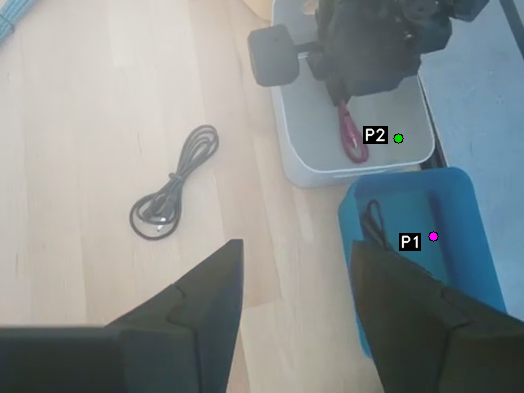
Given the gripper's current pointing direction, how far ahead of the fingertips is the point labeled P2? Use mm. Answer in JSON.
{"estimate_mm": 295}

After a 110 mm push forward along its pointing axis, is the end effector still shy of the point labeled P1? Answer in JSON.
{"estimate": true}

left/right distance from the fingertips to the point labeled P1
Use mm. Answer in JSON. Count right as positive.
{"right_mm": 175}

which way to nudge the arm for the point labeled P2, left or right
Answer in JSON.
{"estimate": "right"}

